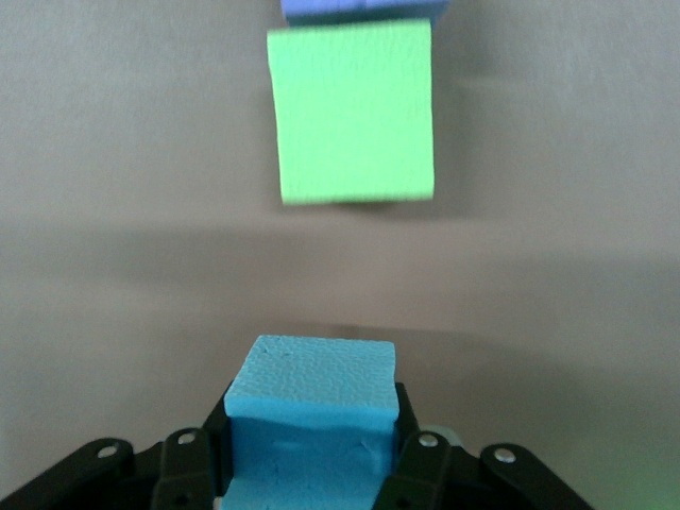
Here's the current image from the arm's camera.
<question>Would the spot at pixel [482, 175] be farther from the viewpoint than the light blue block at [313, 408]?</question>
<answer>Yep</answer>
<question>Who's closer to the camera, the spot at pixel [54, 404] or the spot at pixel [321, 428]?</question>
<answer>The spot at pixel [321, 428]</answer>
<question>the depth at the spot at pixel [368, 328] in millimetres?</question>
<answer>227 millimetres</answer>
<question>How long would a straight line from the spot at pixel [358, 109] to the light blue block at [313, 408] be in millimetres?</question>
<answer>100 millimetres</answer>
